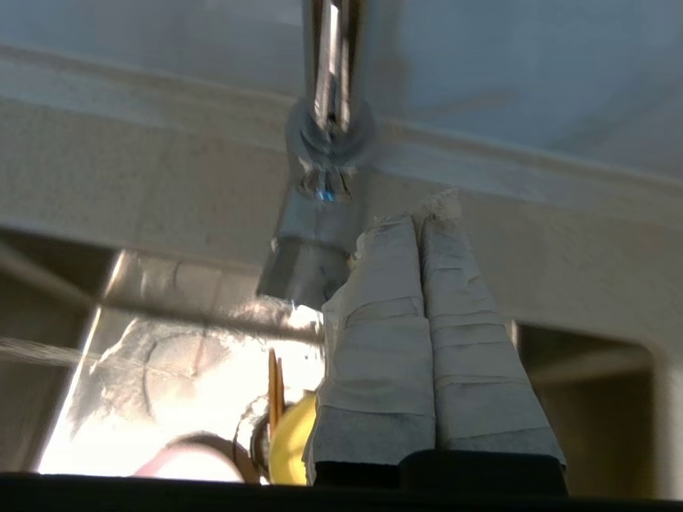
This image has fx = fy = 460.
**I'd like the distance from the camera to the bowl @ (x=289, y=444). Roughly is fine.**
462 millimetres.

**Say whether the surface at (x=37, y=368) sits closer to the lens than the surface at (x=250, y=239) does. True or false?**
False.

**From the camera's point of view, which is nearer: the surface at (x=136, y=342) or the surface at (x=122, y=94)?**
The surface at (x=122, y=94).

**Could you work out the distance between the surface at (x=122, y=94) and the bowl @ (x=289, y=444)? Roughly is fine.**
345 millimetres.

